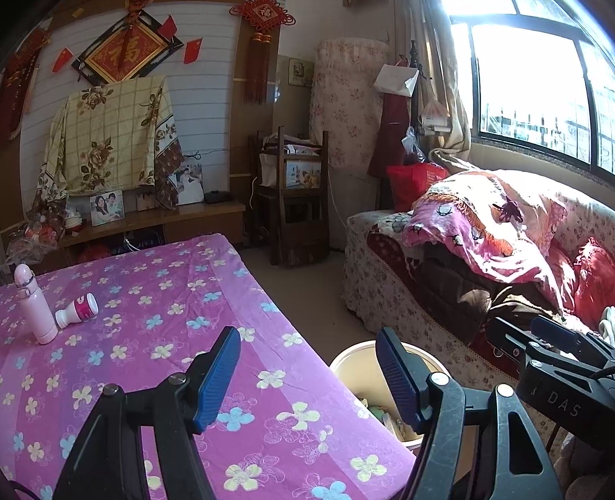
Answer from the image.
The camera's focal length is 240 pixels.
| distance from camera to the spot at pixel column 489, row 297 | 53.9 centimetres. |
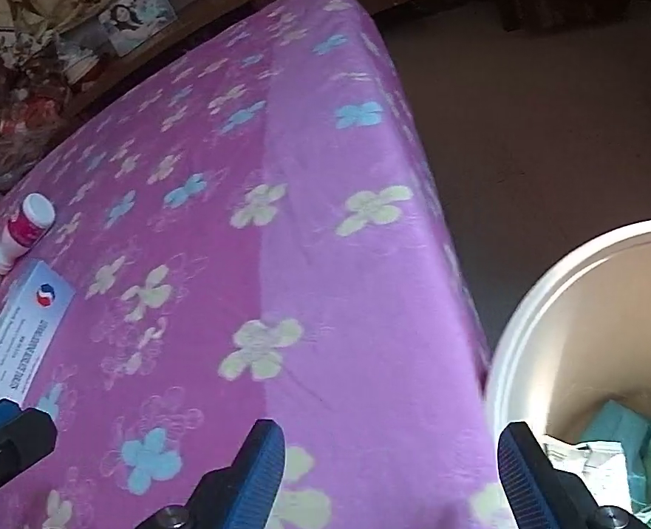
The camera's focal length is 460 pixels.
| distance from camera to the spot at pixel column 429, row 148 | 95.9 centimetres. |
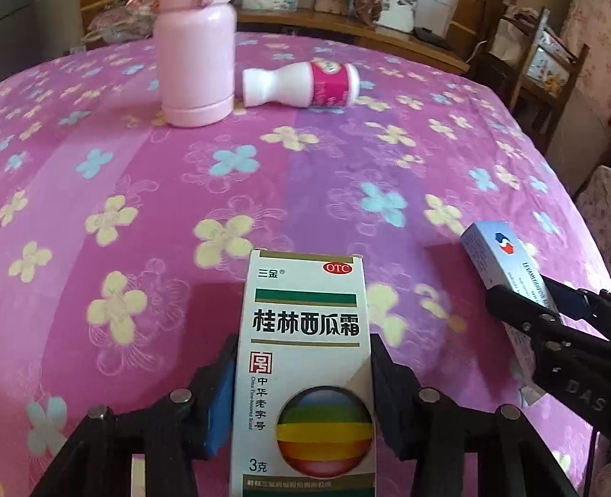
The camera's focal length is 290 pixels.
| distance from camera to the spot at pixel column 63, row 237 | 14.4 centimetres. |
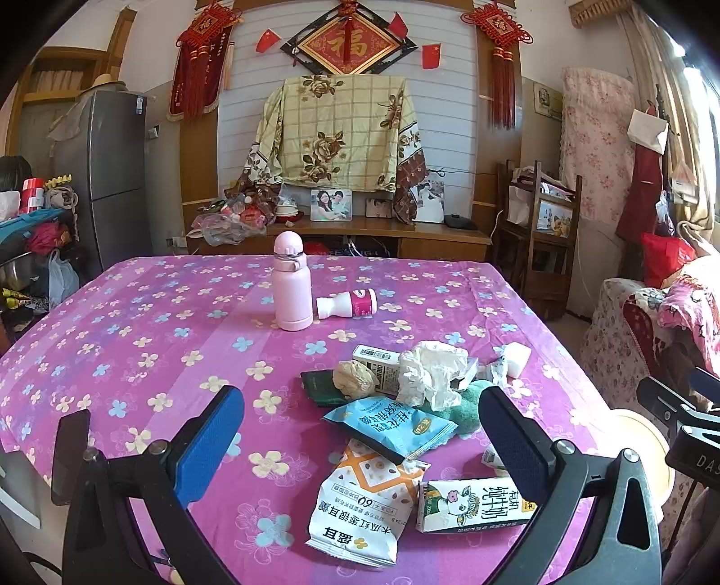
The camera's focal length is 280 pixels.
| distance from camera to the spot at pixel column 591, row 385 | 33.4 centimetres. |
